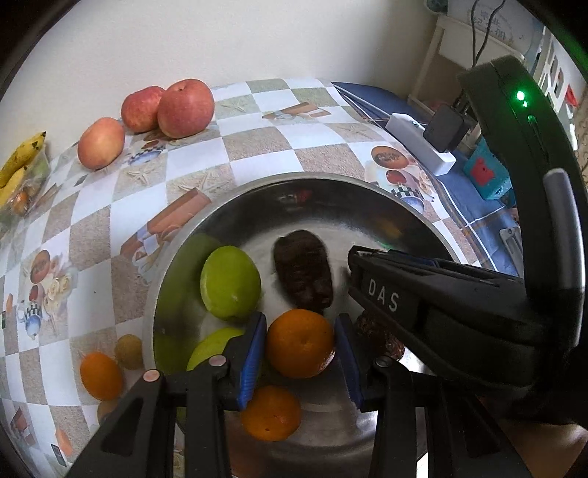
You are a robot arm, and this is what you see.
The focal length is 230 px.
- Distance of point (206, 241) from the lens?
- 5.8 in
- Quick one: how much further out is point (119, 166) than point (163, 291)?
- 3.1 in
- How far away from the viewer does point (367, 413) sit?
- 5.0 in
- What's the depth of point (277, 381) in this frame?
- 5.2 in
- what depth is point (420, 389) at
- 2.4 in
- Give me the range from the camera to point (305, 313).
- 4.6 in
